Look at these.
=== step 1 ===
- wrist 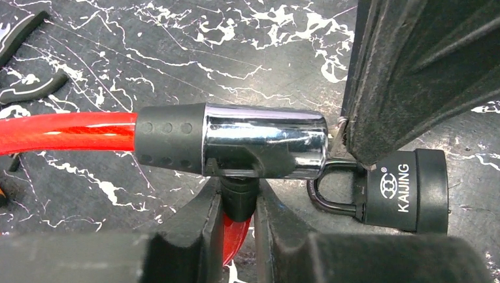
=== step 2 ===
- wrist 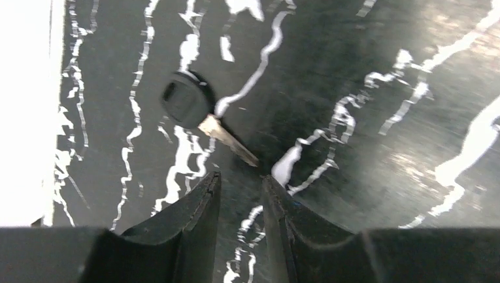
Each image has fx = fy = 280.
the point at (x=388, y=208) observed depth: 0.133 m
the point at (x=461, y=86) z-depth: 0.105 m
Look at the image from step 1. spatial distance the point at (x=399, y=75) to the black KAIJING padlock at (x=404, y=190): 0.124 m
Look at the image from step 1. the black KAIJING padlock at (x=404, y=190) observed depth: 0.183 m
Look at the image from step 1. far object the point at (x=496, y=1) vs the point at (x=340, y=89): the point at (x=340, y=89)
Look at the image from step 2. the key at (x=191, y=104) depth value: 0.147 m
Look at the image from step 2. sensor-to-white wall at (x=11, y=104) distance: 0.202 m
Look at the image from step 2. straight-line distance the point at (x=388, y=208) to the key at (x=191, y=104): 0.110 m
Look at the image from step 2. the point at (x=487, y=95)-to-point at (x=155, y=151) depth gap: 0.069 m
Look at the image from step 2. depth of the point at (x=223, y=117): 0.145 m
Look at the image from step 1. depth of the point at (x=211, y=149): 0.085 m
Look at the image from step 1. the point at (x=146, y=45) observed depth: 0.300 m
